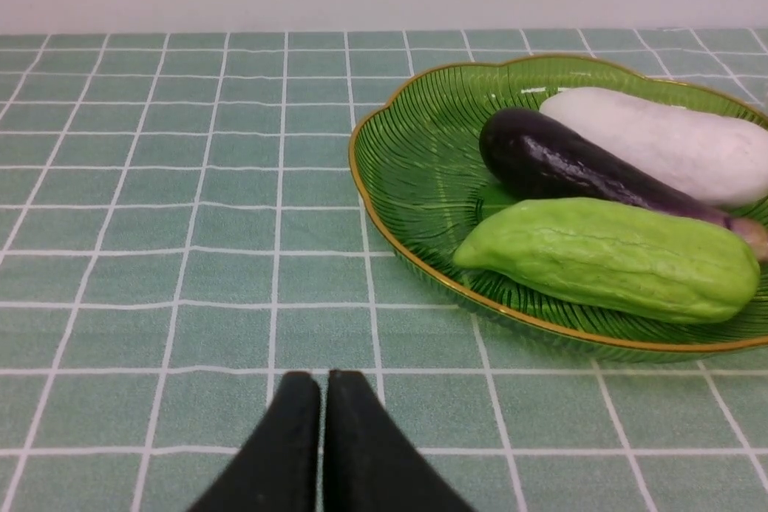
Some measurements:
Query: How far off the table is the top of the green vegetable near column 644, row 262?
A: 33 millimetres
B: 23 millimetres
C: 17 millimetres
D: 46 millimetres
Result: D
